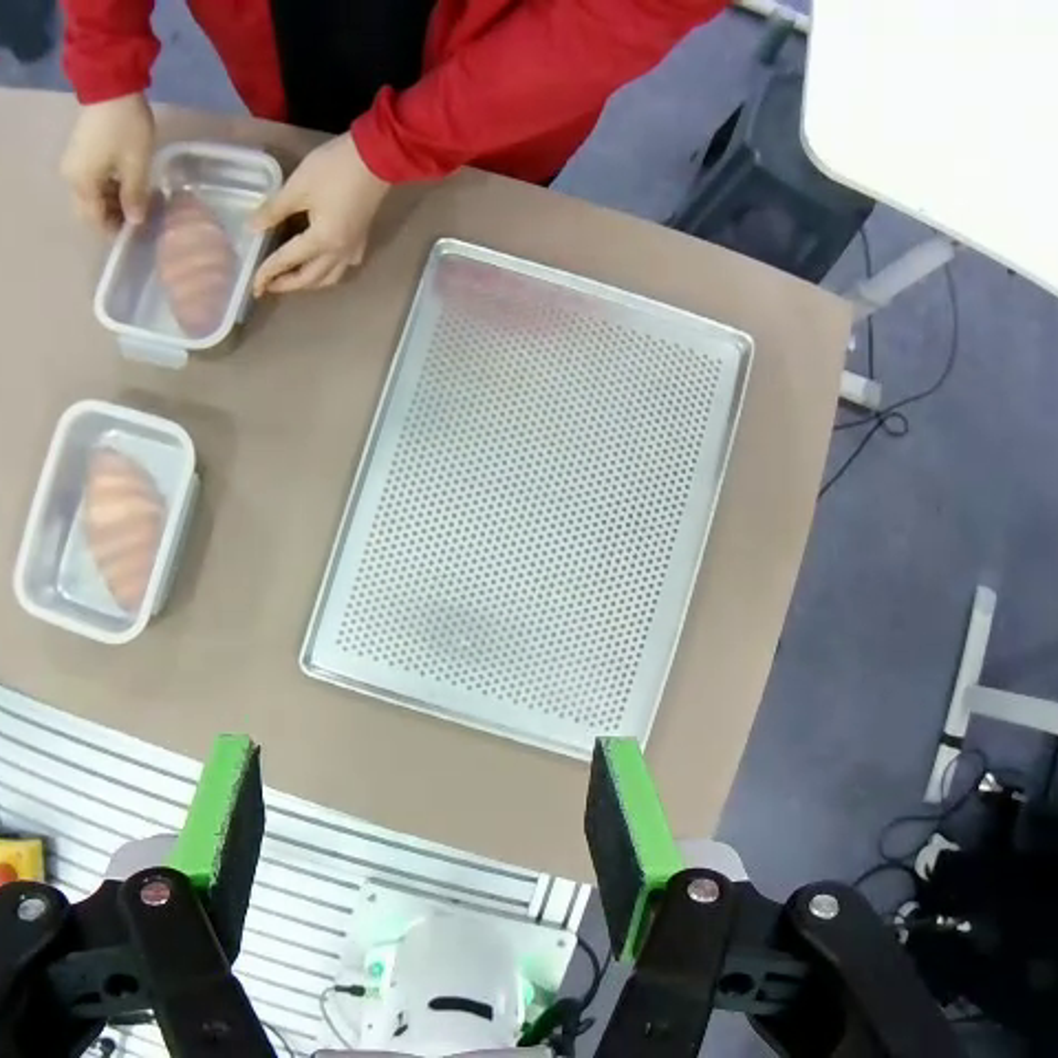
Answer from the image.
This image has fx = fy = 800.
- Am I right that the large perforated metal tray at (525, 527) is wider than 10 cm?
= Yes.
